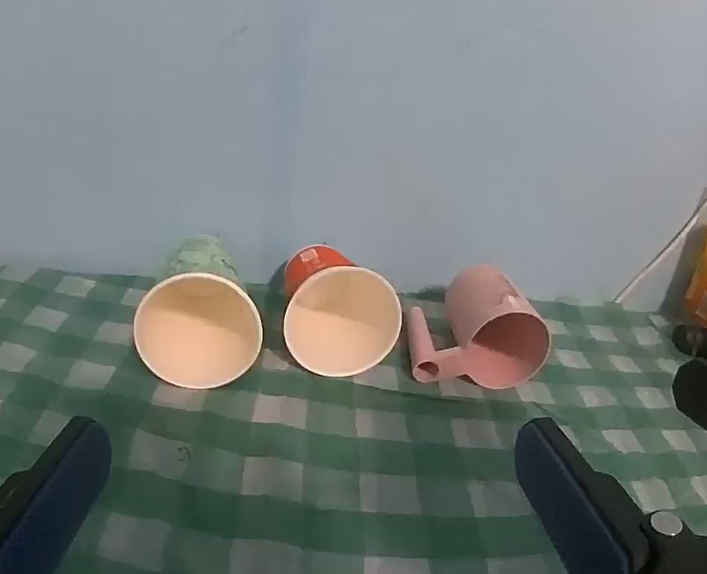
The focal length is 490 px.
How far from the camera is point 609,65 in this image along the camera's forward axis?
41.6cm

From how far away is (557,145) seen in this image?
45.2cm

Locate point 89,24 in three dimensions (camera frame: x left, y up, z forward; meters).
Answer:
(0.225, 0.230, 0.333)

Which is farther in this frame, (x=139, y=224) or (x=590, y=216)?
(x=590, y=216)

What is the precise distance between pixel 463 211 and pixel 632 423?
10.25 inches

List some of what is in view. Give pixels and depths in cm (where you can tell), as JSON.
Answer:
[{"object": "red paper cup", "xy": [339, 317], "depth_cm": 41.0}, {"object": "pink plastic mug", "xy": [495, 334]}, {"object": "green paper cup", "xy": [200, 325], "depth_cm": 36.3}, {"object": "green checked tablecloth", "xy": [314, 503], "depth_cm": 25.9}]

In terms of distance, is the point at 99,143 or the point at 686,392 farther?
the point at 99,143

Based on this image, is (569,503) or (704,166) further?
(704,166)

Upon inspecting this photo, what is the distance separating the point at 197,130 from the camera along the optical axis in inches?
15.61

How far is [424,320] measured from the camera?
43.7cm

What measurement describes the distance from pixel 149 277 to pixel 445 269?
30.0cm

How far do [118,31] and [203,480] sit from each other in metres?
0.36

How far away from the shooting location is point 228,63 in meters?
0.37

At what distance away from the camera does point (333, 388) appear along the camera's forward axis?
1.160ft

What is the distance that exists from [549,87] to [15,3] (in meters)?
0.51

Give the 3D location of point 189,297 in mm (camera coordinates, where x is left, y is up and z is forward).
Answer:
(123, -8, 350)

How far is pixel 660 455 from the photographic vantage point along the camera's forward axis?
329 mm

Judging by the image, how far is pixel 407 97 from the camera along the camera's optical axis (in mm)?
411
